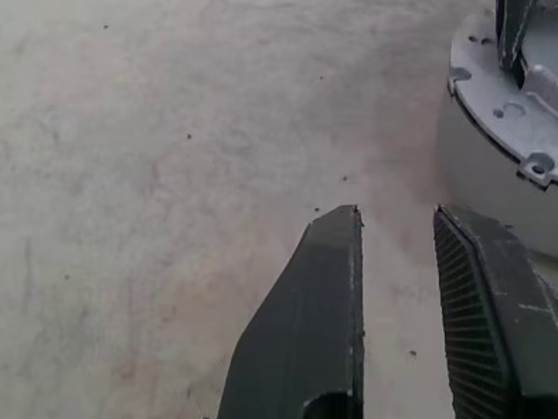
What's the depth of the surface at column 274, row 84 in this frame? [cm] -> ~19.6cm
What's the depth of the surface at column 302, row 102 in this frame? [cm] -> ~18.7cm
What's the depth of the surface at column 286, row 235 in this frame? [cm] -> ~14.9cm
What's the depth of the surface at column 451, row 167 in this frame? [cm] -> ~15.1cm
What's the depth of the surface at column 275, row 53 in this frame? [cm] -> ~21.0cm
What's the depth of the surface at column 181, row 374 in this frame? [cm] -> ~12.5cm
